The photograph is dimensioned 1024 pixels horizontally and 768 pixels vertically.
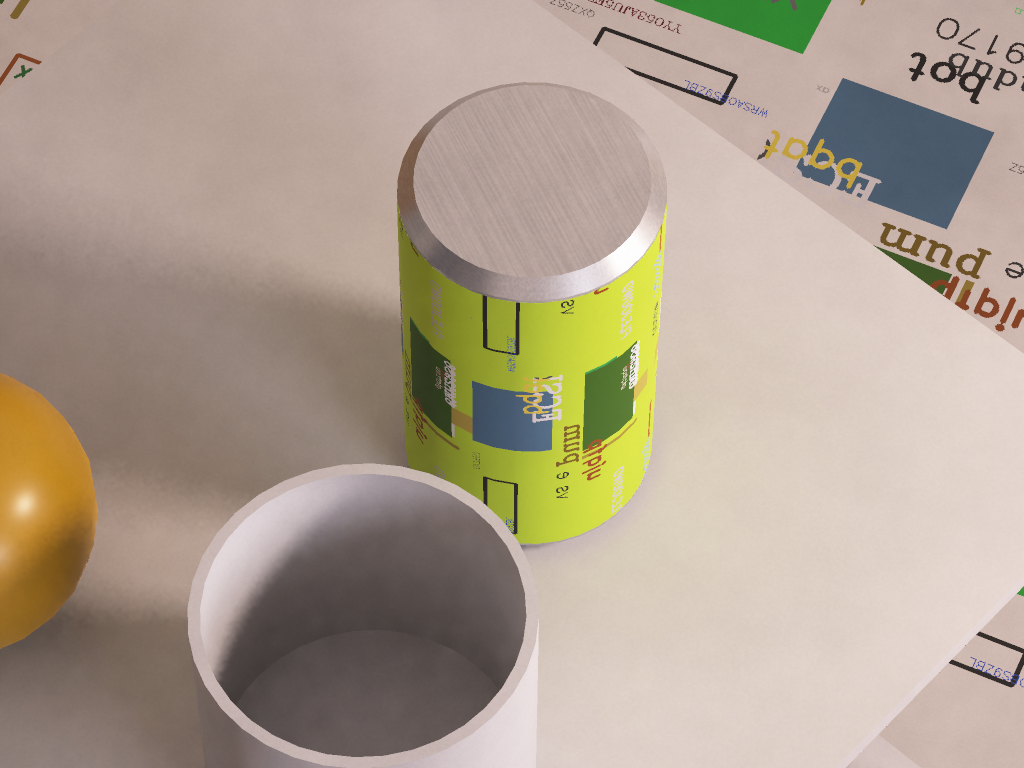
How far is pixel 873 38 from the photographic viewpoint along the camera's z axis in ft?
5.87

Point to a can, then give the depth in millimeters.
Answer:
(532, 304), 950 millimeters

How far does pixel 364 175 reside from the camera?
111.5 cm

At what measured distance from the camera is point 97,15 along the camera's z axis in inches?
70.61

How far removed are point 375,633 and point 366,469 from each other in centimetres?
7.7

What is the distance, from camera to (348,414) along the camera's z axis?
42.18 inches

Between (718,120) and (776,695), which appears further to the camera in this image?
(718,120)

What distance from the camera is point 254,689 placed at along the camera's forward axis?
1.02 meters

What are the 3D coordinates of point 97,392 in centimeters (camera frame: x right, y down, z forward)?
(-11.2, 0.2, 107.5)

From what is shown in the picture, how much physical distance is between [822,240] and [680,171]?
0.150 ft

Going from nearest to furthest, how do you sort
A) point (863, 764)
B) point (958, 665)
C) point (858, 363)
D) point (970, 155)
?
point (858, 363) < point (863, 764) < point (958, 665) < point (970, 155)

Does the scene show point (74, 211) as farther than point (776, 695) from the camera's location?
Yes

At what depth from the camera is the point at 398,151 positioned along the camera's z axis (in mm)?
1120

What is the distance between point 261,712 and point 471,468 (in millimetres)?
83

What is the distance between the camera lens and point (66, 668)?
1.03 metres

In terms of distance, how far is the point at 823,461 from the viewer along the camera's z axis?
3.490 ft

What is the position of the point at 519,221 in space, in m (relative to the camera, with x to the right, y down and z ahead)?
(0.002, -0.039, 0.957)

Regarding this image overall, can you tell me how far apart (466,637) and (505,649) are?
2.1 cm
